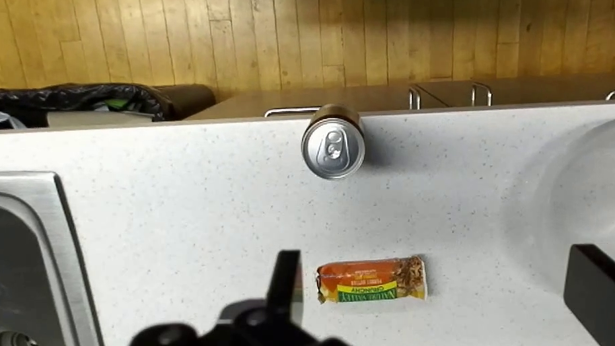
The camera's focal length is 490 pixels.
Q1. Quick question, how long is the orange packet seen at (356, 281) in centimetres? Tell me briefly.
A1. That's around 12.1 cm.

Q2. Would a 1.9 cm slot accommodate the orange packet seen at (356, 281) widthwise?
A2. No

